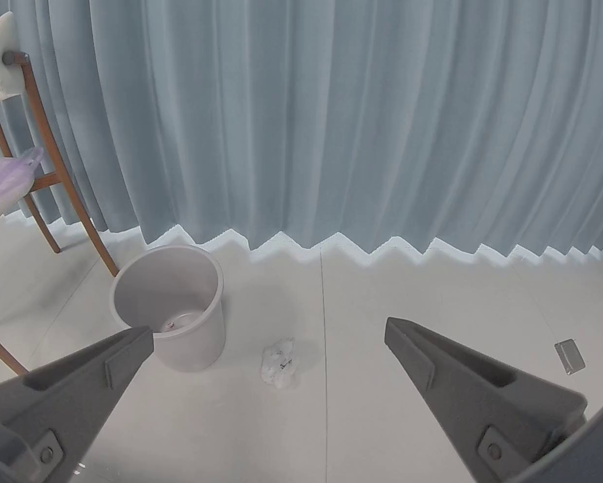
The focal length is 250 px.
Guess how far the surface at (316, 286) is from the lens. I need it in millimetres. Maybe 733 mm.
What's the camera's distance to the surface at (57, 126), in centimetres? The surface at (57, 126) sits about 53.4 cm away.
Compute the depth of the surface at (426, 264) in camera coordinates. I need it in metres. Estimated at 0.799 m.
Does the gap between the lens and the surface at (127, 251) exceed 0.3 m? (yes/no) yes
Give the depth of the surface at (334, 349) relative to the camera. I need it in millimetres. 597 mm or so.
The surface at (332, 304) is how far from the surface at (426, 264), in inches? It's about 13.8 in.
